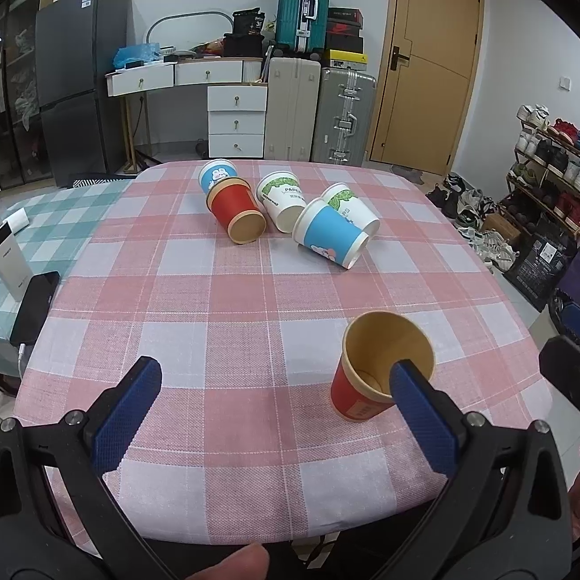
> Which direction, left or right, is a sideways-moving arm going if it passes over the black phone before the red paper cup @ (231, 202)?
Right
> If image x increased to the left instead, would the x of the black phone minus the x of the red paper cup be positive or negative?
Positive
